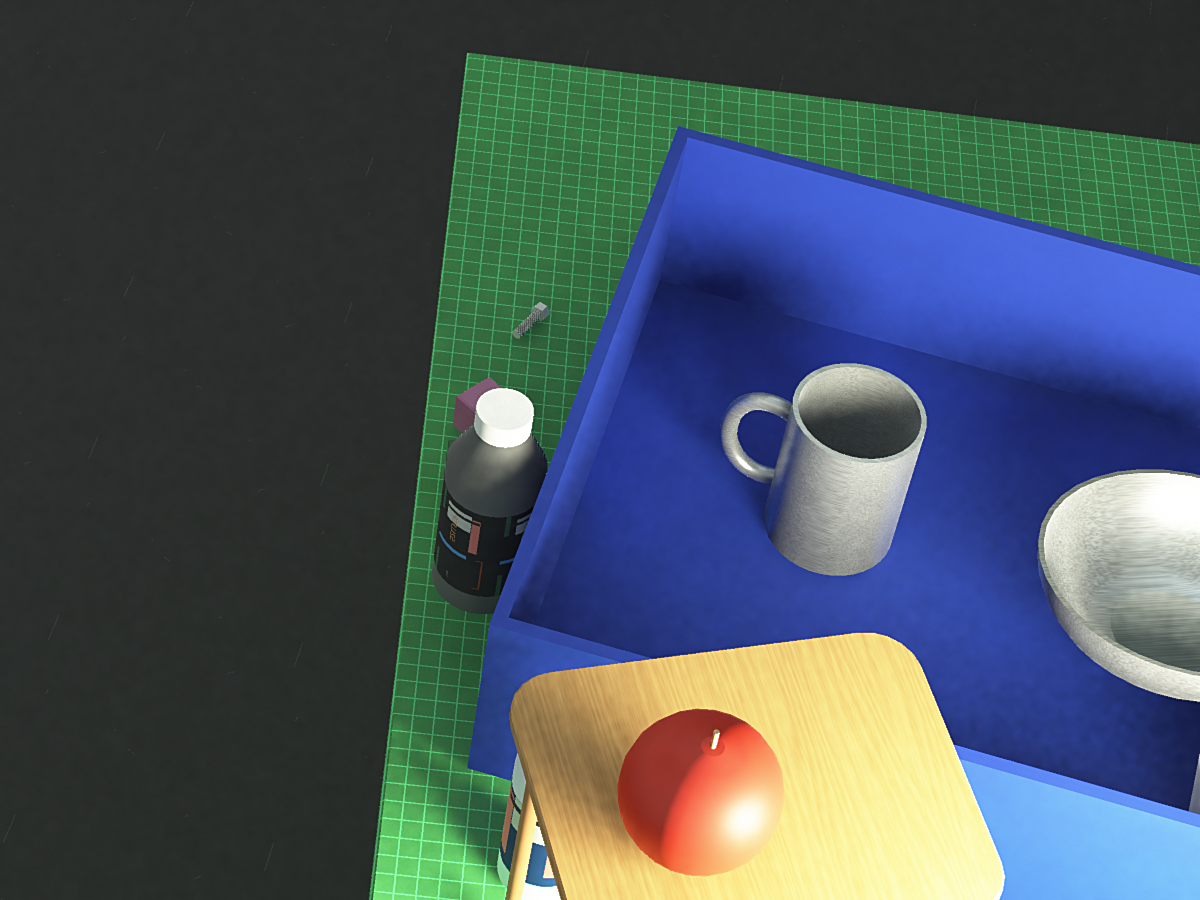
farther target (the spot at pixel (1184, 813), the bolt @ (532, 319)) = the bolt @ (532, 319)
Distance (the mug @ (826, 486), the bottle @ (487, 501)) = 19 cm
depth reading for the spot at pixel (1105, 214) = 189 cm
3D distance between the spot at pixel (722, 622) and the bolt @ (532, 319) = 25 cm
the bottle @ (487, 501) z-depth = 153 cm
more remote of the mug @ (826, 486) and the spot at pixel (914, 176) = the spot at pixel (914, 176)
